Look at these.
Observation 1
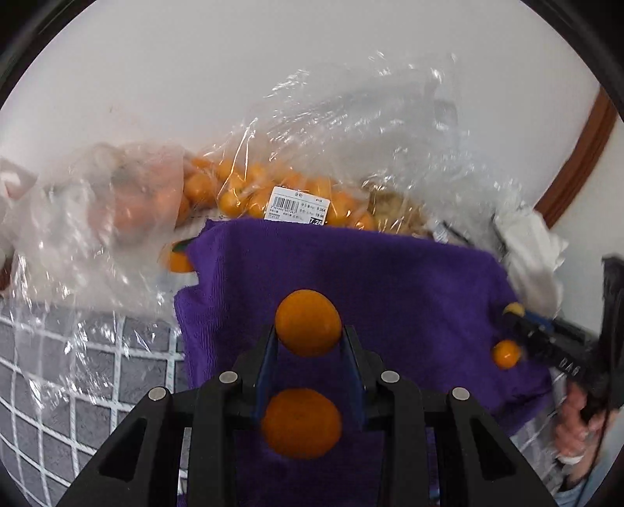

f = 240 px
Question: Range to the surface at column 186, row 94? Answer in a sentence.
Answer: Along the camera's viewing axis, the surface at column 186, row 94 is 18 cm out.

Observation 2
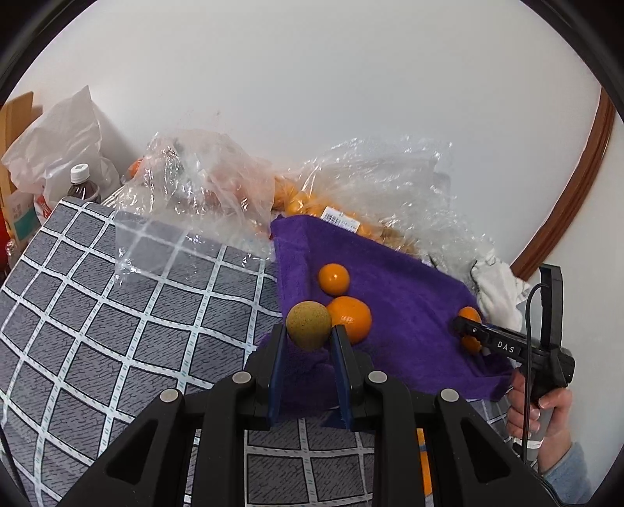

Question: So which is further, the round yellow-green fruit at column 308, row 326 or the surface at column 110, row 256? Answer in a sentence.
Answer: As for the round yellow-green fruit at column 308, row 326 and the surface at column 110, row 256, the farther away is the surface at column 110, row 256.

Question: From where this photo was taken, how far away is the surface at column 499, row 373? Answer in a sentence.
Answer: Looking through the camera, the surface at column 499, row 373 is about 25 cm away.

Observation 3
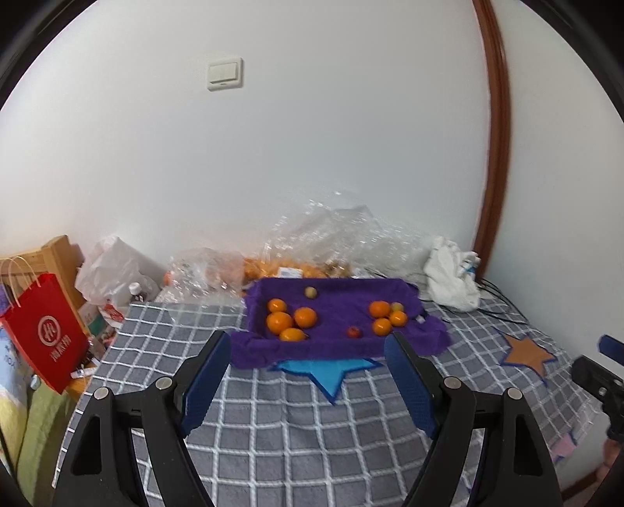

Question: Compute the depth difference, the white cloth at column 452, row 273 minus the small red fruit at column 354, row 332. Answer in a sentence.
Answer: Subtracting the depth of the small red fruit at column 354, row 332 from that of the white cloth at column 452, row 273 gives 9 cm.

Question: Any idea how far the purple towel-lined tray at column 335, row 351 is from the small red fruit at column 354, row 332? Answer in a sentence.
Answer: A string stretched from the purple towel-lined tray at column 335, row 351 to the small red fruit at column 354, row 332 would measure 6 cm.

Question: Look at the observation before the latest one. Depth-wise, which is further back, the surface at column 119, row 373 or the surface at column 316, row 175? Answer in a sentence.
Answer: Between the surface at column 119, row 373 and the surface at column 316, row 175, the more distant from the lens is the surface at column 316, row 175.

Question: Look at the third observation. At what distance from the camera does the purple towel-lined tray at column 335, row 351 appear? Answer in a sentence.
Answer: The camera's distance to the purple towel-lined tray at column 335, row 351 comes out to 35 cm.

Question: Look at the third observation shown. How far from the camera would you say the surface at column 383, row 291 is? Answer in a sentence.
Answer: The depth of the surface at column 383, row 291 is 53 cm.

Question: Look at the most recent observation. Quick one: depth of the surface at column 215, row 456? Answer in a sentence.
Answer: The surface at column 215, row 456 sits 20 cm from the camera.

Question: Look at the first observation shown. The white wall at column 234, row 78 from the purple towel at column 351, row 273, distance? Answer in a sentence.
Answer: A straight line from the white wall at column 234, row 78 to the purple towel at column 351, row 273 would be 24 cm long.

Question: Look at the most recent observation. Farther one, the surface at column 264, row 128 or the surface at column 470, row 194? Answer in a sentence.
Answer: In terms of distance to the camera, between the surface at column 264, row 128 and the surface at column 470, row 194 the larger belongs to the surface at column 470, row 194.

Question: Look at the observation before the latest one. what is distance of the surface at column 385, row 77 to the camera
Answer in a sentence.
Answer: The distance between the lens and the surface at column 385, row 77 is 28 cm.

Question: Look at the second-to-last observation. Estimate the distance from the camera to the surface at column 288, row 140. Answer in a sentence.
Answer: The z-distance from the camera to the surface at column 288, row 140 is 35 cm.

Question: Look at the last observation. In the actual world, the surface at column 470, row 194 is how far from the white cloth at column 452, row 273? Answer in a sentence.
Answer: As the crow flies, the surface at column 470, row 194 to the white cloth at column 452, row 273 is 34 cm.

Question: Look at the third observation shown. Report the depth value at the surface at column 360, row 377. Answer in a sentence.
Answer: The distance between the lens and the surface at column 360, row 377 is 33 cm.

